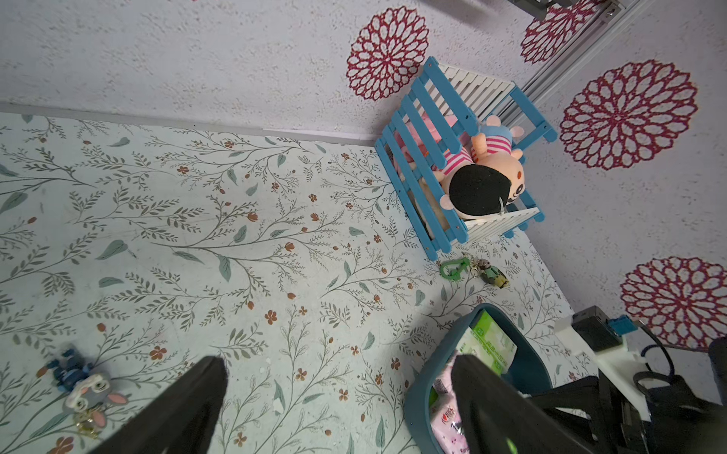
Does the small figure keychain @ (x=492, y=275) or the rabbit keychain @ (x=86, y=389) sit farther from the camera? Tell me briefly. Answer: the small figure keychain
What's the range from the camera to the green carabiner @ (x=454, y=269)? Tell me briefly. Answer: Depth: 0.53 m.
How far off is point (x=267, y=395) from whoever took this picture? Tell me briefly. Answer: Approximately 0.31 m.
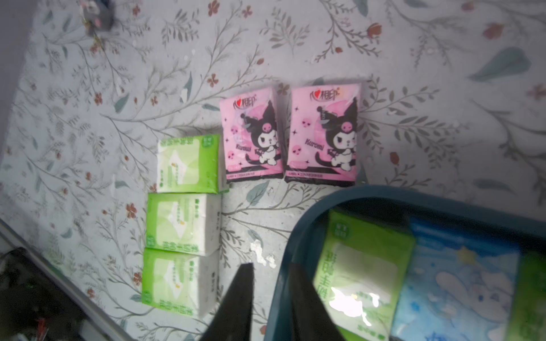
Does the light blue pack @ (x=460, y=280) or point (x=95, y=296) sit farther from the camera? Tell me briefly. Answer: point (x=95, y=296)
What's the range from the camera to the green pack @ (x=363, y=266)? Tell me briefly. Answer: Depth: 0.12 m.
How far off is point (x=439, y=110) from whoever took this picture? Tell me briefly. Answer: Approximately 0.14 m.
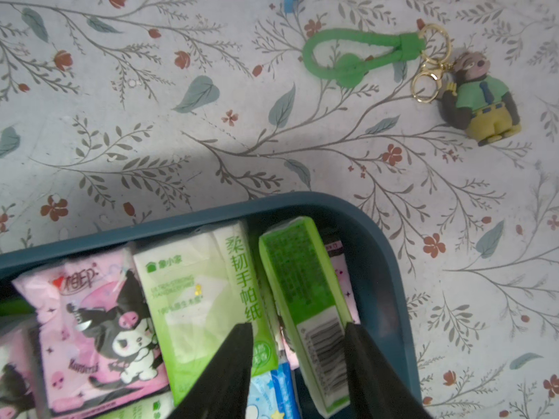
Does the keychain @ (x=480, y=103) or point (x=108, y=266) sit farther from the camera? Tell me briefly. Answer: the keychain @ (x=480, y=103)
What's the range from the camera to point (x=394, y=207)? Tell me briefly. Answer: Depth: 0.18 m.
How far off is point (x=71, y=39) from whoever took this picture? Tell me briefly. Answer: Approximately 0.17 m.
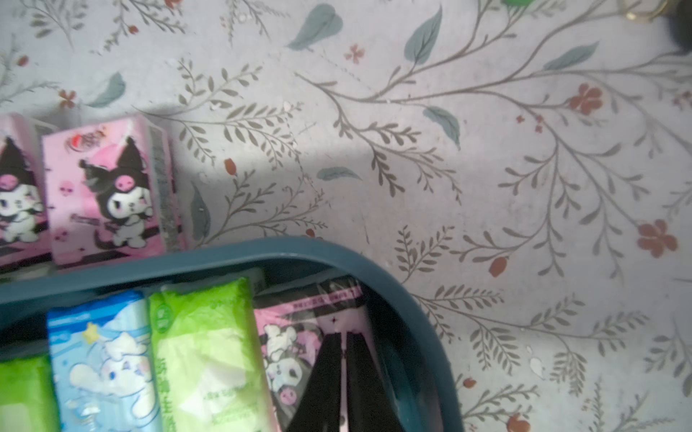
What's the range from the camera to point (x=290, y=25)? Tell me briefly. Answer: Depth: 0.14 m.
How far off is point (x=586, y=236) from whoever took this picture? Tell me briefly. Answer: Approximately 0.13 m.
